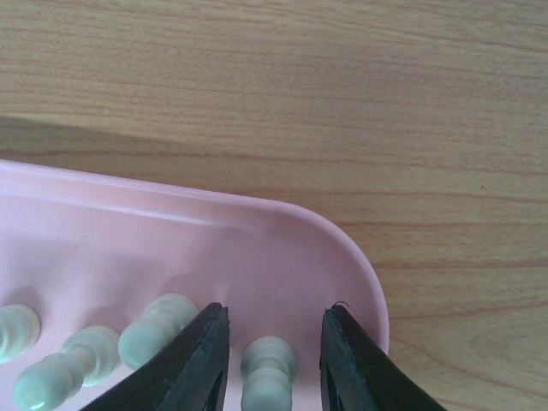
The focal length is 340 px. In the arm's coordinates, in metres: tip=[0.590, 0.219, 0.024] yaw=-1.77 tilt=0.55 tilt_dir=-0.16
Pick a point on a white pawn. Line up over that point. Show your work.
White pawn: pixel (168, 314)
Going straight down, the gripper lands at: (278, 320)
Error right in the picture ≈ -0.027 m
Error up in the picture ≈ 0.005 m
Picture right, in the arm's axes = (cos(yaw), sin(yaw)) = (cos(-1.77), sin(-1.77)) = (-0.198, -0.980)
Picture up, in the arm's axes = (-sin(yaw), cos(yaw)) = (0.980, -0.198)
Move = error right × picture right + error up × picture up = -0.027 × (-0.198, -0.980) + 0.005 × (0.980, -0.198) = (0.010, 0.025) m
Target = tip + move = (0.590, 0.219) + (0.010, 0.025) = (0.600, 0.244) m
Length of the move = √(0.010² + 0.025²) = 0.027 m
Lined up before the move (within 0.02 m)? 0.027 ≥ 0.02, so no
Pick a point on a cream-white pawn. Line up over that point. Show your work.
Cream-white pawn: pixel (20, 323)
Going straight down, the gripper lands at: (278, 320)
Error right in the picture ≈ -0.072 m
Error up in the picture ≈ 0.000 m
Picture right, in the arm's axes = (cos(yaw), sin(yaw)) = (cos(-1.77), sin(-1.77)) = (-0.198, -0.980)
Picture up, in the arm's axes = (-sin(yaw), cos(yaw)) = (0.980, -0.198)
Move = error right × picture right + error up × picture up = -0.072 × (-0.198, -0.980) + 0.000 × (0.980, -0.198) = (0.014, 0.071) m
Target = tip + move = (0.590, 0.219) + (0.014, 0.071) = (0.604, 0.290) m
Length of the move = √(0.014² + 0.071²) = 0.072 m
Lined up before the move (within 0.02 m)? 0.072 ≥ 0.02, so no
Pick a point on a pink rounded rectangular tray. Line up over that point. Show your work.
Pink rounded rectangular tray: pixel (94, 246)
Going straight down, the gripper lands at: (278, 320)
Error right in the picture ≈ -0.055 m
Error up in the picture ≈ 0.021 m
Picture right, in the arm's axes = (cos(yaw), sin(yaw)) = (cos(-1.77), sin(-1.77)) = (-0.198, -0.980)
Picture up, in the arm's axes = (-sin(yaw), cos(yaw)) = (0.980, -0.198)
Move = error right × picture right + error up × picture up = -0.055 × (-0.198, -0.980) + 0.021 × (0.980, -0.198) = (0.031, 0.050) m
Target = tip + move = (0.590, 0.219) + (0.031, 0.050) = (0.621, 0.269) m
Length of the move = √(0.031² + 0.050²) = 0.059 m
Lined up before the move (within 0.02 m)? 0.059 ≥ 0.02, so no
